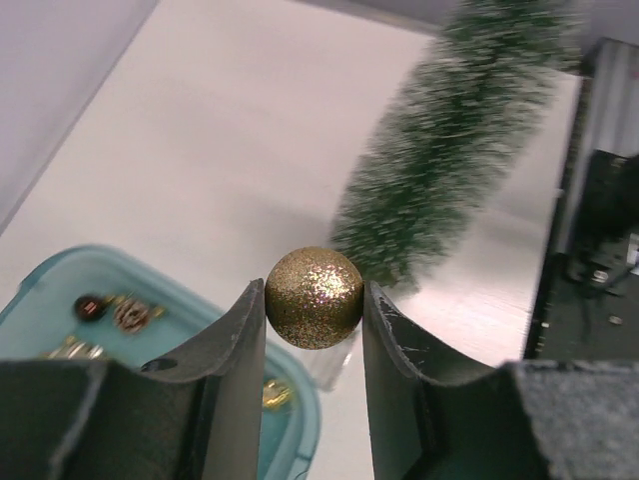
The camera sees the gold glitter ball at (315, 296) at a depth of 13.5 cm.
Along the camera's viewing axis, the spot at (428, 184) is 29.6 cm out.
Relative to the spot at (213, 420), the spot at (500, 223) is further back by 46.2 cm.
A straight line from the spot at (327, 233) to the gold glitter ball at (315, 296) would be 39.1 cm long.
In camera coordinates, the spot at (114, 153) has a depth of 57.3 cm.
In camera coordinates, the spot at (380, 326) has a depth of 9.9 cm.
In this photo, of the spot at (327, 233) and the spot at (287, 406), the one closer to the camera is the spot at (287, 406).
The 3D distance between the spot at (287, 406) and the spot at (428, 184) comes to 30.2 cm.
